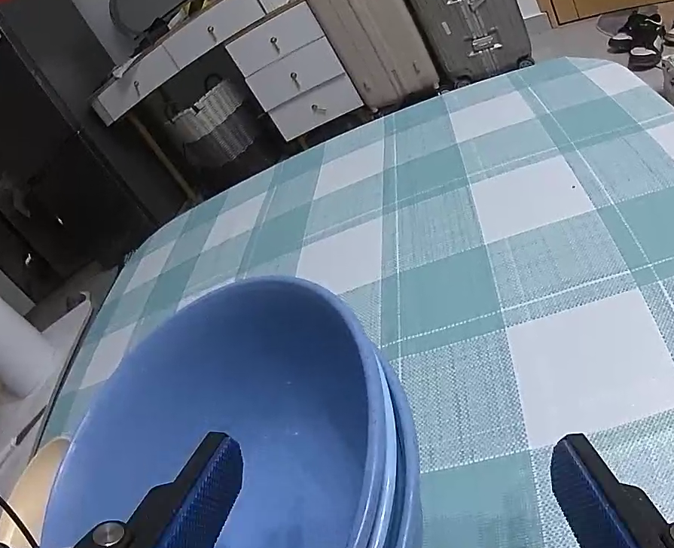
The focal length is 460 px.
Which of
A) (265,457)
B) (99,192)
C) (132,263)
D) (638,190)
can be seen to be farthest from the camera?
(99,192)

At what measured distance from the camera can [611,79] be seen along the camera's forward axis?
14.22 inches

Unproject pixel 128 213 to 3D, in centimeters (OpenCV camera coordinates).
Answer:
(-98.5, -29.9, 201.3)

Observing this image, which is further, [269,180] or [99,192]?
[99,192]

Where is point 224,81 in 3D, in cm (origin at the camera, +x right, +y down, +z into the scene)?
(-46.8, -78.0, 172.6)

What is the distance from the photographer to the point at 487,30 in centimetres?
138.0

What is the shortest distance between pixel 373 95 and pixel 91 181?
1.31 m

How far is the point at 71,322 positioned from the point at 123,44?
5.467 feet

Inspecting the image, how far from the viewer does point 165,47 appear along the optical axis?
4.973ft

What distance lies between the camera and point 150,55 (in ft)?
5.04

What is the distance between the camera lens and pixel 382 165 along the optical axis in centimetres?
43.7

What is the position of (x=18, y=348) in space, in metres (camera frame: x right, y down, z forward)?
(-0.656, 0.128, 0.770)

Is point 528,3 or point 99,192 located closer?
point 528,3

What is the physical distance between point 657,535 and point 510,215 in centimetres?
25.7

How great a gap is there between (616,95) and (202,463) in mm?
421

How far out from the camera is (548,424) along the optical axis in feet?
0.60

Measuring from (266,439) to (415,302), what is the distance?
131mm

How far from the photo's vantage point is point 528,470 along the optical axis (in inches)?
6.77

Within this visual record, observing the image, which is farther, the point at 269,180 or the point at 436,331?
the point at 269,180

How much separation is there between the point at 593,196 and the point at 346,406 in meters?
0.22

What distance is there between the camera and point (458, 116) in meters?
0.44

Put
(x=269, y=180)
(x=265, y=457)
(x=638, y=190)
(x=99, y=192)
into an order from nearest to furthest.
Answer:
(x=265, y=457)
(x=638, y=190)
(x=269, y=180)
(x=99, y=192)

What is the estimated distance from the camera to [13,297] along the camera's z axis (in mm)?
2516
